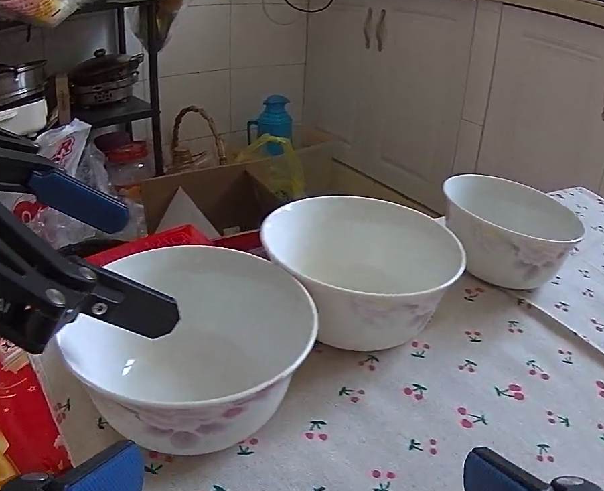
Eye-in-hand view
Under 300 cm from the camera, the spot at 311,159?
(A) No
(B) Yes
B

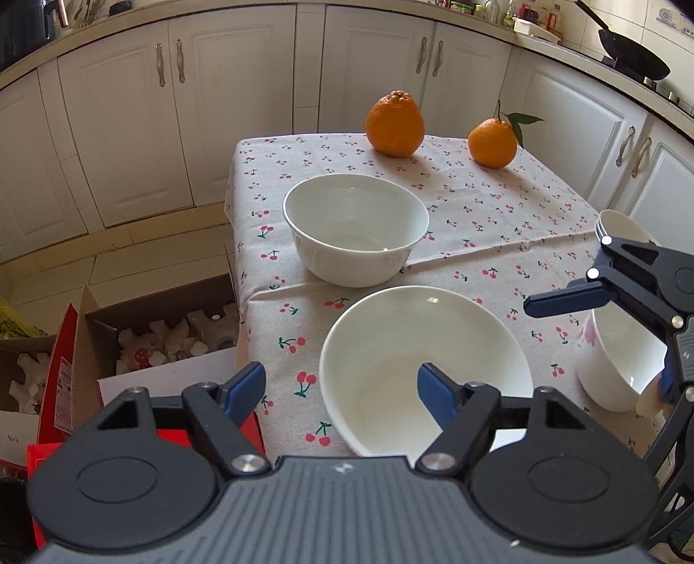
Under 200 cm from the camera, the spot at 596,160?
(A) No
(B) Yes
B

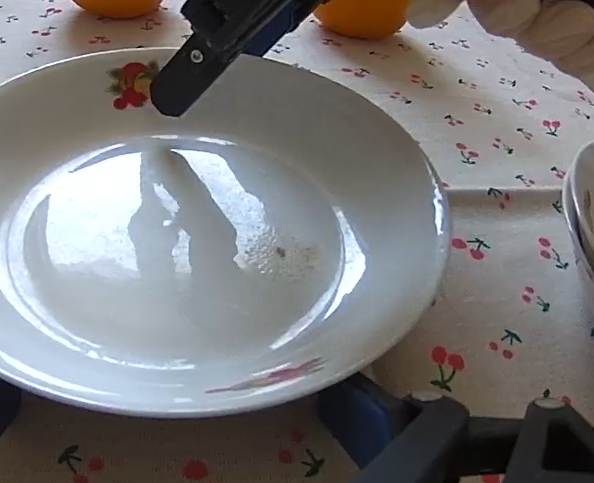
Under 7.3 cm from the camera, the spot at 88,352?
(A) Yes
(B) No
B

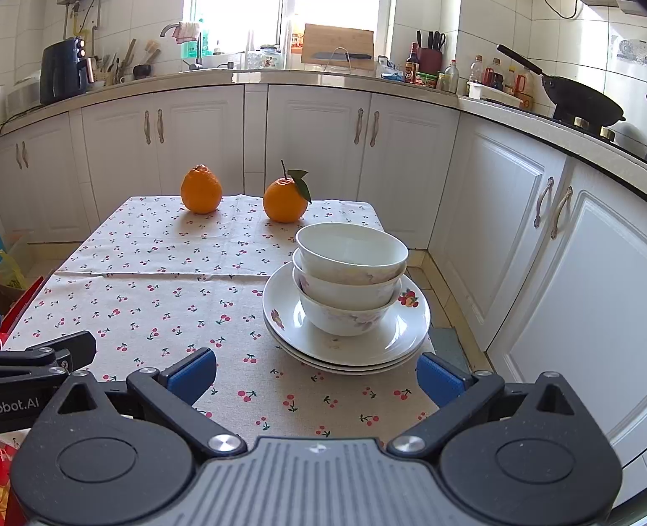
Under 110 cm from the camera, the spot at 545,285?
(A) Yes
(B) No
A

